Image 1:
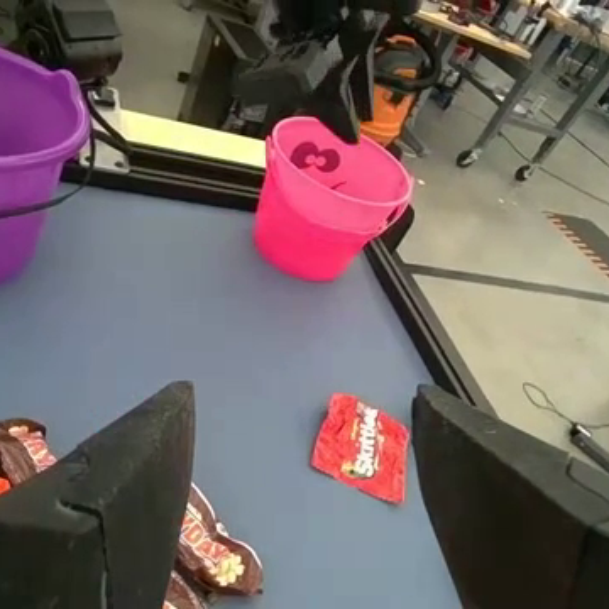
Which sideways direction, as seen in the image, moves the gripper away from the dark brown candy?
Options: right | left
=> right
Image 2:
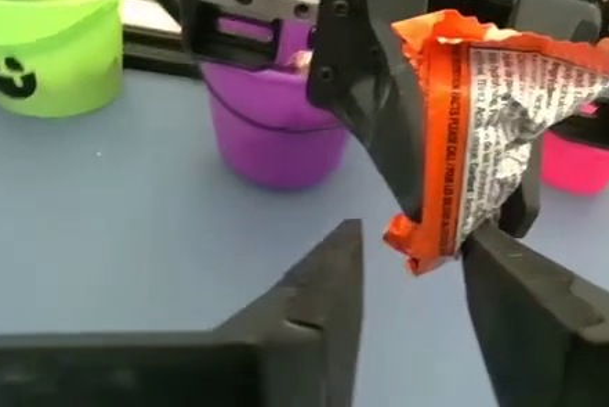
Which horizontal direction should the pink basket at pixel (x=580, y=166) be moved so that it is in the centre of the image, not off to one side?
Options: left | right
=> left
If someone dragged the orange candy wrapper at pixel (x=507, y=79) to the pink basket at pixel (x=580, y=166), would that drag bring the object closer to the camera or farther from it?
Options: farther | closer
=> farther
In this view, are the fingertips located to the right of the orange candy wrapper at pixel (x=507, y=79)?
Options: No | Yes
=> No
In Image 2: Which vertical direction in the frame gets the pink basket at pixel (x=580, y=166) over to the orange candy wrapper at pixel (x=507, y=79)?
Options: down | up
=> up
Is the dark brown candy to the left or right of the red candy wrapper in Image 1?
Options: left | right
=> left
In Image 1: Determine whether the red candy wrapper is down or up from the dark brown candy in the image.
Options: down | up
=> up
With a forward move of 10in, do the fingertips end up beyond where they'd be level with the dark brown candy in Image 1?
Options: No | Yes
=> Yes
